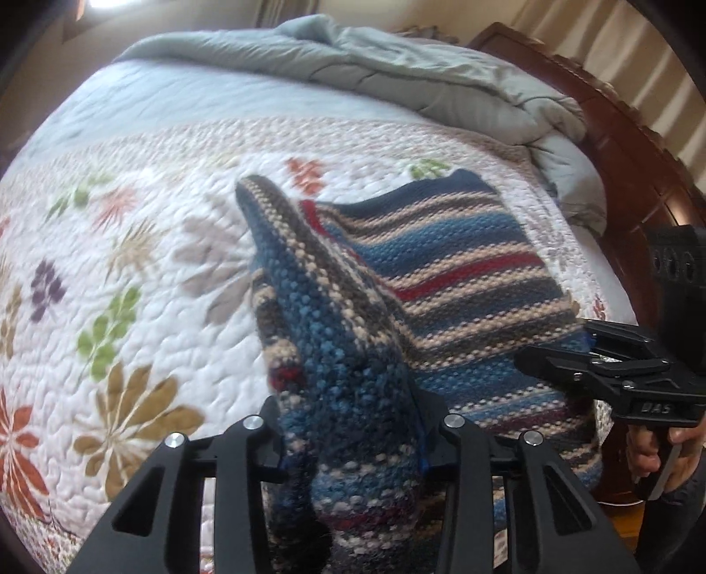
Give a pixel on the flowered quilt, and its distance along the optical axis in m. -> [132, 247], 0.211 m
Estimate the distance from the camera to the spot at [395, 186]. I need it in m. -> 0.383 m
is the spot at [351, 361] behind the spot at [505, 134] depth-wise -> no
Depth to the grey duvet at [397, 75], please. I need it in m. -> 0.542 m
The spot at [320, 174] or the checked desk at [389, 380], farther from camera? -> This photo doesn't show any checked desk.
